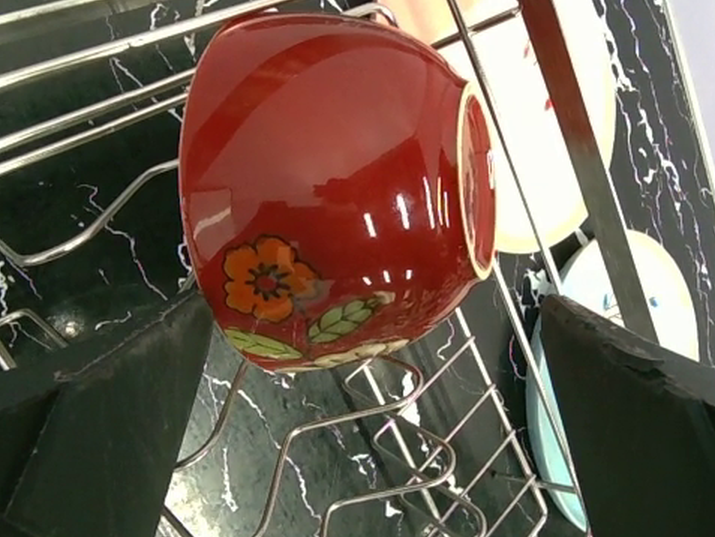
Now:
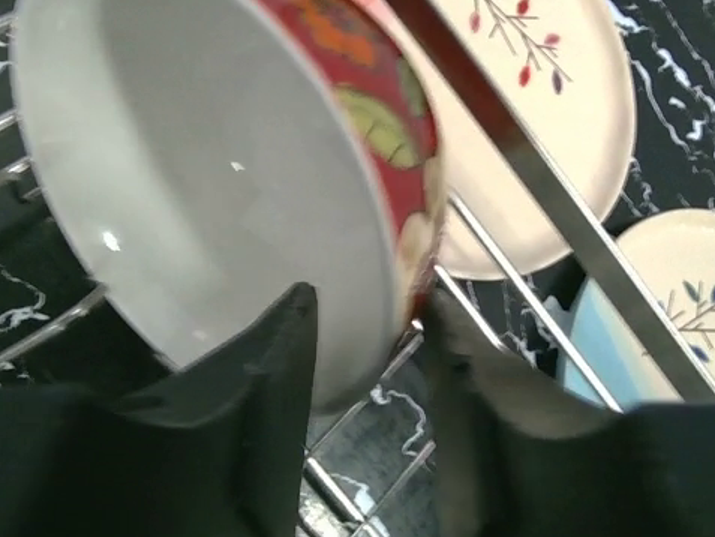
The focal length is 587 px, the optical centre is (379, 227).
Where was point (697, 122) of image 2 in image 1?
[651, 170]
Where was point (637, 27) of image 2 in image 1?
[631, 87]
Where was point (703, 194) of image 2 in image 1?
[644, 223]
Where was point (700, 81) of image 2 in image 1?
[659, 141]
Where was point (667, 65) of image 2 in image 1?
[643, 122]
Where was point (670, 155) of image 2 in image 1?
[631, 189]
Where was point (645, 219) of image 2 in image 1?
hidden
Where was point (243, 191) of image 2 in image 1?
hidden
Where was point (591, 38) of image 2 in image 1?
[606, 87]
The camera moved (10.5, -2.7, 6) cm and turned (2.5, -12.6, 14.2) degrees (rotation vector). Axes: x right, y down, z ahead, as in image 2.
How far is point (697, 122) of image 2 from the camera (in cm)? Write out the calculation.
Match in image 1: (651, 170)
Lens distortion: small
With the camera's turn undone = (651, 170) rotated by (-2.5, 12.6, -14.2) degrees = (801, 99)
Shift in x = 801 - 697 = 104 px
Pixels from centre = 801 - 379 = 422 px
Depth = (focal length · move right - pixels from centre · move ahead) / shift = (587 · 10.5 - 422 · 6) / 104 = (6163.5 - 2532) / 104 = 3631.5 / 104 = 34.9 cm
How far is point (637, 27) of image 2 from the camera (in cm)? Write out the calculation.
Match in image 1: (631, 87)
Lens distortion: small
With the camera's turn undone = (631, 87) rotated by (-2.5, 12.6, -14.2) degrees = (750, 18)
Shift in x = 750 - 637 = 113 px
Pixels from centre = 750 - 379 = 371 px
Depth = (focal length · move right - pixels from centre · move ahead) / shift = (587 · 10.5 - 371 · 6) / 113 = (6163.5 - 2226) / 113 = 3937.5 / 113 = 34.8 cm
